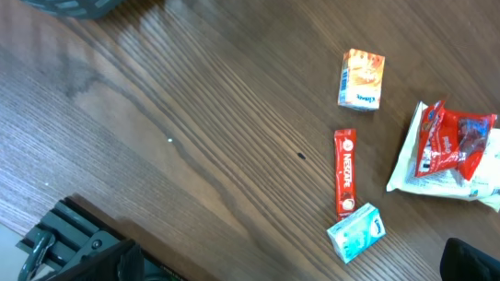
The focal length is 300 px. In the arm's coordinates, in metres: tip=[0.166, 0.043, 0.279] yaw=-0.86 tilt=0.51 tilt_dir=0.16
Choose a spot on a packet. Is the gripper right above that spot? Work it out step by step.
Packet: pixel (362, 71)
Where the gripper would land: (225, 168)
Error right in the picture ≈ 0.175 m
Error up in the picture ≈ 0.130 m
Picture right, in the arm's axes = (cos(yaw), sin(yaw)) = (cos(-0.86), sin(-0.86)) = (0.652, -0.758)
Picture up, in the arm's axes = (-sin(yaw), cos(yaw)) = (0.758, 0.652)
Move = error right × picture right + error up × picture up = 0.175 × (0.652, -0.758) + 0.130 × (0.758, 0.652) = (0.213, -0.048) m
Target = tip + move = (0.166, 0.043) + (0.213, -0.048) = (0.379, -0.005) m
Length of the move = √(0.213² + (-0.048)²) = 0.218 m
Lined up (within 0.02 m)? 0.218 ≥ 0.02, so no
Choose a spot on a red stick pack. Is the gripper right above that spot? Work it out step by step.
Red stick pack: pixel (345, 135)
Where the gripper would land: (225, 168)
Error right in the picture ≈ 0.161 m
Error up in the picture ≈ 0.045 m
Picture right, in the arm's axes = (cos(yaw), sin(yaw)) = (cos(-0.86), sin(-0.86)) = (0.652, -0.758)
Picture up, in the arm's axes = (-sin(yaw), cos(yaw)) = (0.758, 0.652)
Move = error right × picture right + error up × picture up = 0.161 × (0.652, -0.758) + 0.045 × (0.758, 0.652) = (0.139, -0.093) m
Target = tip + move = (0.166, 0.043) + (0.139, -0.093) = (0.305, -0.050) m
Length of the move = √(0.139² + (-0.093)²) = 0.167 m
Lined up (within 0.02 m)? 0.167 ≥ 0.02, so no
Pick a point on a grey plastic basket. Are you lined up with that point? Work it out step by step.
Grey plastic basket: pixel (82, 0)
Where the gripper would land: (225, 168)
Error right in the picture ≈ -0.133 m
Error up in the picture ≈ 0.161 m
Picture right, in the arm's axes = (cos(yaw), sin(yaw)) = (cos(-0.86), sin(-0.86)) = (0.652, -0.758)
Picture up, in the arm's axes = (-sin(yaw), cos(yaw)) = (0.758, 0.652)
Move = error right × picture right + error up × picture up = -0.133 × (0.652, -0.758) + 0.161 × (0.758, 0.652) = (0.035, 0.206) m
Target = tip + move = (0.166, 0.043) + (0.035, 0.206) = (0.201, 0.249) m
Length of the move = √(0.035² + 0.206²) = 0.209 m
Lined up (within 0.02 m)? 0.209 ≥ 0.02, so no
